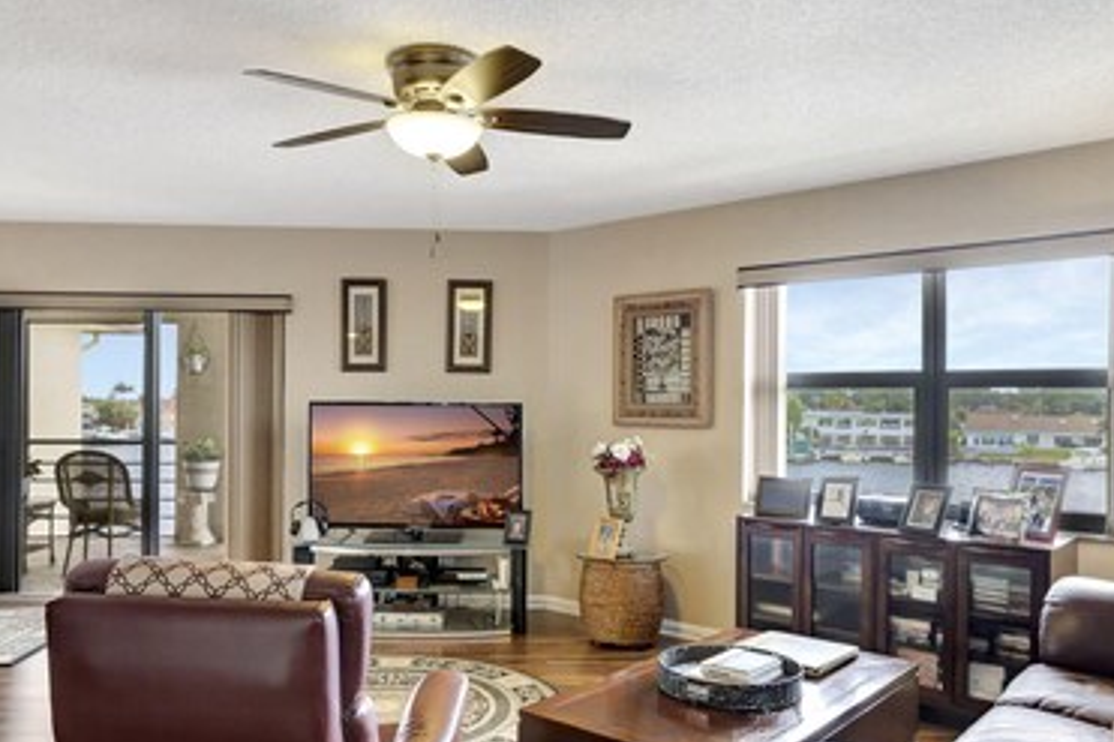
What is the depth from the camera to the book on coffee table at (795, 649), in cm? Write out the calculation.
Edge pixels: (737, 641), (850, 663)
Actual span across the line of sight ≈ 37.5 cm
Span in the image = √((850 − 737)² + (663 − 641)²) = 115 px
Focal length ≈ 890 px
Distance = focal length × actual span / span in the image = 890 × 37.5 / 115 = 290.2 cm
